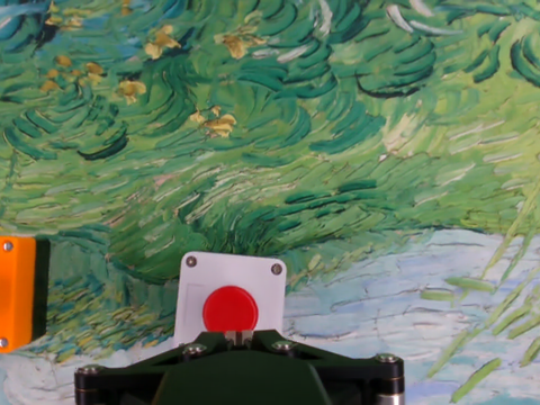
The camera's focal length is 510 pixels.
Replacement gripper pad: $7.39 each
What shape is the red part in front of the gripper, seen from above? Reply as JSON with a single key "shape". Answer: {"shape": "round"}
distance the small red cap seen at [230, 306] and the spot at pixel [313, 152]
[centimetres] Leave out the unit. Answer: 16.3
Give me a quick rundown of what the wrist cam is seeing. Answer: The camera looks down on a surface printed with a swirly, painterly landscape in greens, yellows and pale blue. A light-colored box with a button on top sits right in front of the dark gripper at the bottom of the frame. Part of an orange box with screws shows at the left edge.
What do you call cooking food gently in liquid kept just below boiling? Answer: Simmering
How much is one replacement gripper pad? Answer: $7.39
